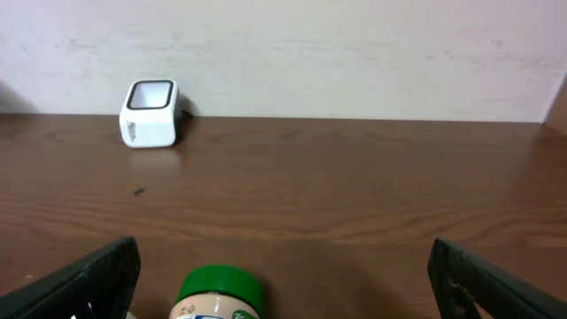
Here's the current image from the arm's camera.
**Question:** how far is the jar seen at (221, 293) off the gripper line vertically in the hand cam
Answer in a sentence.
**Answer:** I'd say 9.3 cm down.

**Question:** What lateral offset separates the jar seen at (221, 293) from the gripper's fingertips? Tell me briefly.
**Answer:** For the jar seen at (221, 293): 4.0 cm left.

**Question:** How far in the gripper's pointing direction does the jar seen at (221, 293) lie beyond the fingertips? Tell me briefly.
**Answer:** Roughly 6.7 cm ahead of the tips.

